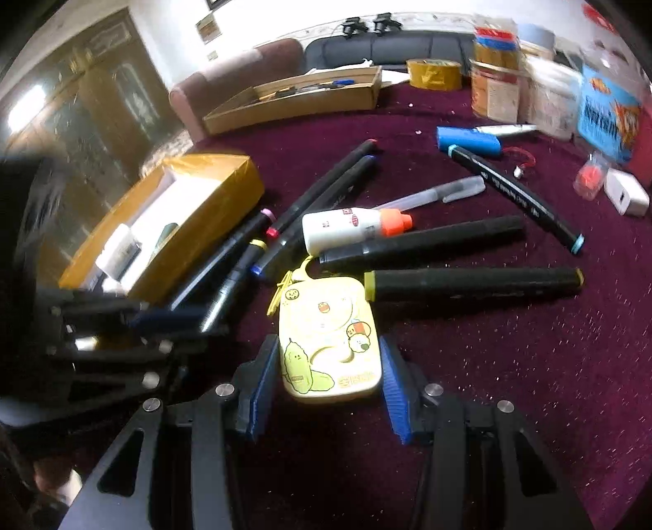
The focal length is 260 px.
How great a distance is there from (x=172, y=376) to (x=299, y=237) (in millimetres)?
118

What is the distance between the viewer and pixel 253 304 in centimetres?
16.1

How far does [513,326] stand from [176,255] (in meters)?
0.23

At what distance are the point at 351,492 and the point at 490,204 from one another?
20.7cm

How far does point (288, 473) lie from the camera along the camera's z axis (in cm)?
9.3

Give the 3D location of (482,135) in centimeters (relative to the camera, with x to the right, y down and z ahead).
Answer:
(15.4, -13.0, 19.3)

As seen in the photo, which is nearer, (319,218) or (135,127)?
(319,218)

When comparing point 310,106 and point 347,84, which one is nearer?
point 310,106

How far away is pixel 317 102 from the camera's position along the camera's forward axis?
0.31 m

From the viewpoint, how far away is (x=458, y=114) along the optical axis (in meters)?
0.26

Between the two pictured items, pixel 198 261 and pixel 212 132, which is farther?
pixel 212 132

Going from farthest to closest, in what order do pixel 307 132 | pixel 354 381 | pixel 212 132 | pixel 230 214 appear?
pixel 212 132
pixel 307 132
pixel 230 214
pixel 354 381

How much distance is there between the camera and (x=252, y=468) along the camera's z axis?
3.81 inches

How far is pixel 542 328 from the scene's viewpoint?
0.10 meters

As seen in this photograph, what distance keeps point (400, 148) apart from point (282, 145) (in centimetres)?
15.1

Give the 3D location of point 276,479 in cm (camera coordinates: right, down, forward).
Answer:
(-2.5, 10.7, 9.2)

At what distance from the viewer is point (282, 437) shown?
0.347ft

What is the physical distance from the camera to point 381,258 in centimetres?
14.5

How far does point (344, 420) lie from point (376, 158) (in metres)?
0.22

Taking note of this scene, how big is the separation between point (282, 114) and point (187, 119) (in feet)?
3.71

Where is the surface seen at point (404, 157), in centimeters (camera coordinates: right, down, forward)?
(7.5, -10.3, 22.0)

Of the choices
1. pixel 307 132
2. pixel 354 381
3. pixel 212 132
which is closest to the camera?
pixel 354 381

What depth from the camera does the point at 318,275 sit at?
0.16 meters
